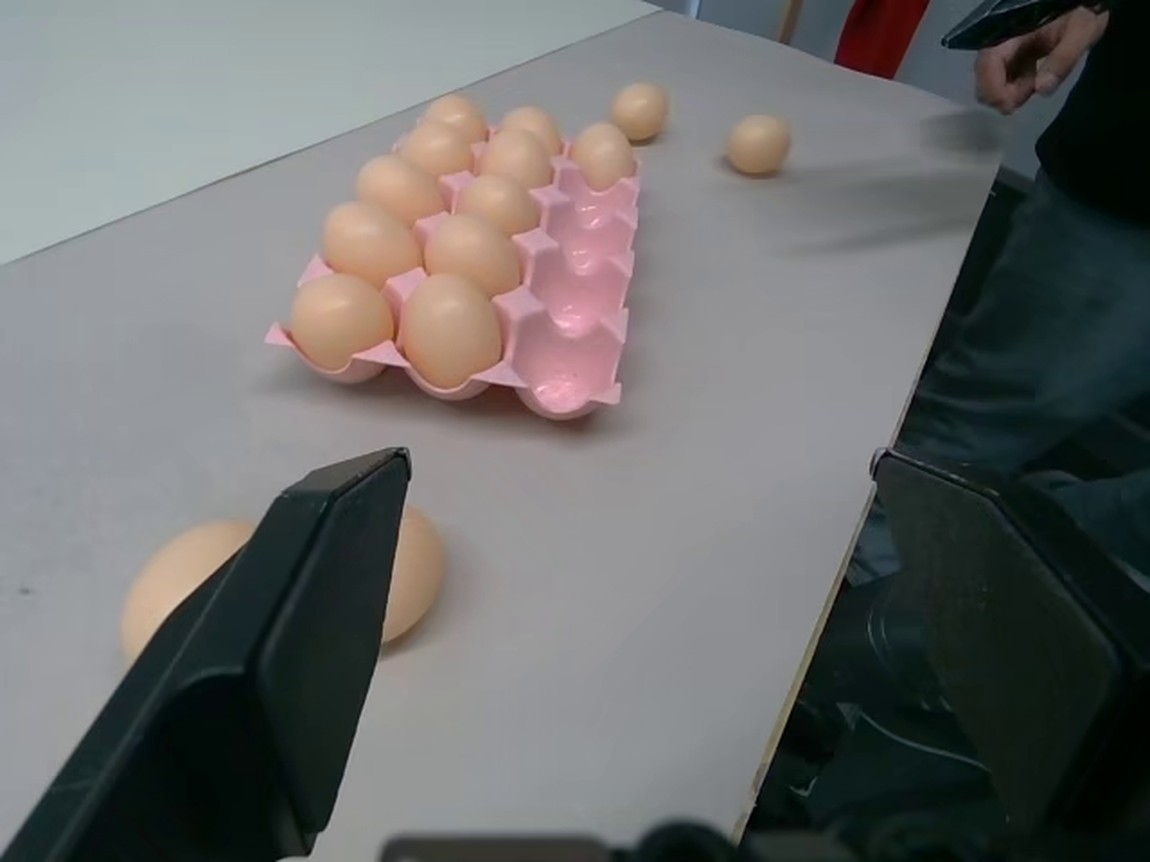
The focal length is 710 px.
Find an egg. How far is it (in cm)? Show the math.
Location: (450, 324)
Edges: (420, 284), (475, 373)
Apparent size = √((475 - 420)² + (373 - 284)²) = 105 px
True size ≈ 3.9 cm
Depth = focal length × true size / apparent size = 710 × 3.9 / 105 = 26.4 cm
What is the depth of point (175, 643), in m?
0.062
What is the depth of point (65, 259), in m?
0.312
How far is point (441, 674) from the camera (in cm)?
19.8
